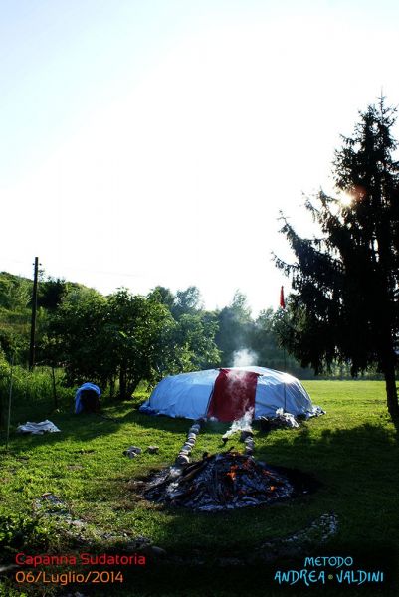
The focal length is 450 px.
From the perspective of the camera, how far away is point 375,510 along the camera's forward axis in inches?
299

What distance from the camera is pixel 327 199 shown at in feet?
55.4

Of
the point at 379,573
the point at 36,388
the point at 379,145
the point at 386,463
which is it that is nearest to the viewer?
the point at 379,573

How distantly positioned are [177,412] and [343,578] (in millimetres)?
12069

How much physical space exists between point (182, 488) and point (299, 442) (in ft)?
18.7

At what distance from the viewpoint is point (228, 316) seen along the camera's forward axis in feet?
194

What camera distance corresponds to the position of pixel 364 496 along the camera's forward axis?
329 inches

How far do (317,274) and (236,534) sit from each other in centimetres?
1131

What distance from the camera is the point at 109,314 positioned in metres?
21.3

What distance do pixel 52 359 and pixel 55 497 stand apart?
1330 centimetres

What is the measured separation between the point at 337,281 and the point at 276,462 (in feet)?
24.0

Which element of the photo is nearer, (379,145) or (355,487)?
(355,487)

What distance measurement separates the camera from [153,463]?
10.8m

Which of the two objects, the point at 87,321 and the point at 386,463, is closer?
the point at 386,463

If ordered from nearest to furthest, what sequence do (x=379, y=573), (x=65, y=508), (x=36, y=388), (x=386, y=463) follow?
(x=379, y=573) < (x=65, y=508) < (x=386, y=463) < (x=36, y=388)

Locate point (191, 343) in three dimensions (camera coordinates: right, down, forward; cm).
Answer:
(-40, 227, 2273)

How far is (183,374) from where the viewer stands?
19.2m

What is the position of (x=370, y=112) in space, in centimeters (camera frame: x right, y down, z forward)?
(635, -689, 1683)

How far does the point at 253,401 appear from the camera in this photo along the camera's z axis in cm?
1683

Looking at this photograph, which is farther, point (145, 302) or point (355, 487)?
point (145, 302)

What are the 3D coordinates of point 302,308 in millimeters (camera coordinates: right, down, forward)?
(3989, 403, 17484)

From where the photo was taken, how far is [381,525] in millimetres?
6938

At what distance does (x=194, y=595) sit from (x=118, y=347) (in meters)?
15.4
